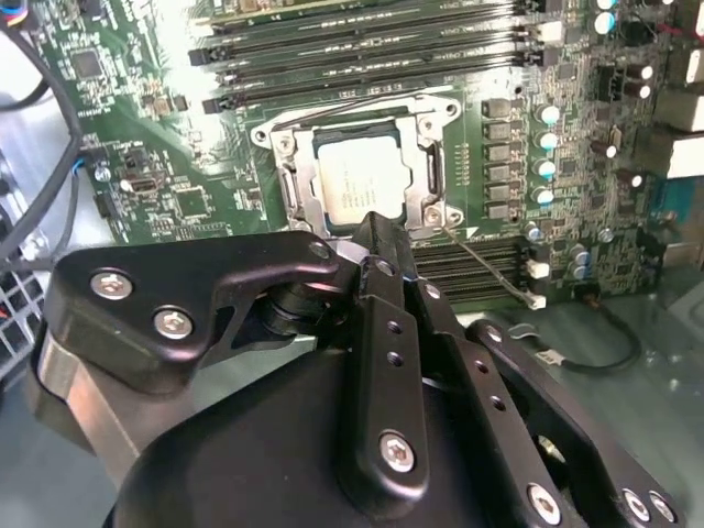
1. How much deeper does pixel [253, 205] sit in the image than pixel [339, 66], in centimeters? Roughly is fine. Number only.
3
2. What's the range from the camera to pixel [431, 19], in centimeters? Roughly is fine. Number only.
19
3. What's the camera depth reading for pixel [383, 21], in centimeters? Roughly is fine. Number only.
19
